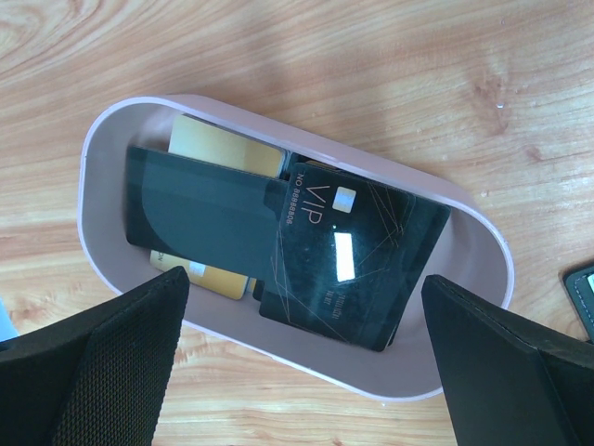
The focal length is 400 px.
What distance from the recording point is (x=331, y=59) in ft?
0.593

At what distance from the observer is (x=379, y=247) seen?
18.8 centimetres

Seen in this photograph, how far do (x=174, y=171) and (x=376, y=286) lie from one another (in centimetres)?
11.4

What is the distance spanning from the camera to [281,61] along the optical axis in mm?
186

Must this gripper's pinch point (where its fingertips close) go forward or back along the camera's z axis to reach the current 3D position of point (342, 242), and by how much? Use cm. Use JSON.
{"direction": "forward", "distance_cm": 4.1}

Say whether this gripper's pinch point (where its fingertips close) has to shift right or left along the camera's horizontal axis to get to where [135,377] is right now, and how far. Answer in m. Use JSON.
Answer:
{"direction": "left", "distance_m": 0.046}

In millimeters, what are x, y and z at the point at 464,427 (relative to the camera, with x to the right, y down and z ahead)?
(46, 57, 108)

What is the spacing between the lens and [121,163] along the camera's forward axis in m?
0.202

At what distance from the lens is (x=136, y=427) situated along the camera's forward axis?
0.349 ft

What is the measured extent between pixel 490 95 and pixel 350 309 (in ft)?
0.388

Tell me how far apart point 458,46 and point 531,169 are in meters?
0.063

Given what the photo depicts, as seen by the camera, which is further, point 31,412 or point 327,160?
point 327,160

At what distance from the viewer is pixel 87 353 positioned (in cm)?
8.3

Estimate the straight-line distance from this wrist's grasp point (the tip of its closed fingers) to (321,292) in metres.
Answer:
0.055

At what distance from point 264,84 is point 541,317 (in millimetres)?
180

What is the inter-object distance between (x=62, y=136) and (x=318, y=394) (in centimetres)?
21.3

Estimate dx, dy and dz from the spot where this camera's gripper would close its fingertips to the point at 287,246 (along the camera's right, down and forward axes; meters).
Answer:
(-0.008, -0.008, 0.049)

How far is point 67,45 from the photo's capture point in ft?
0.684

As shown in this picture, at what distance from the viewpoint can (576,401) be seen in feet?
0.206

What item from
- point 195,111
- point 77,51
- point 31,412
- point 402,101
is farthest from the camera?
point 77,51

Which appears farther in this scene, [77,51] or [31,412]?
[77,51]

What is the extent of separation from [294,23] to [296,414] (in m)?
0.227

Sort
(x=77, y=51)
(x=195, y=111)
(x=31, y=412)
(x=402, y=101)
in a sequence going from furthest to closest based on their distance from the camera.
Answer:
1. (x=77, y=51)
2. (x=402, y=101)
3. (x=195, y=111)
4. (x=31, y=412)

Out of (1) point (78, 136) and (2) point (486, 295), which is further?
(1) point (78, 136)

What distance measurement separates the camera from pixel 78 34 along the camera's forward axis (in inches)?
8.07

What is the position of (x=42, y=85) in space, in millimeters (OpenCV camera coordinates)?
(-138, -74, 219)

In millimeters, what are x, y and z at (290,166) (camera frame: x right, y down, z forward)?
(-3, -26, 188)
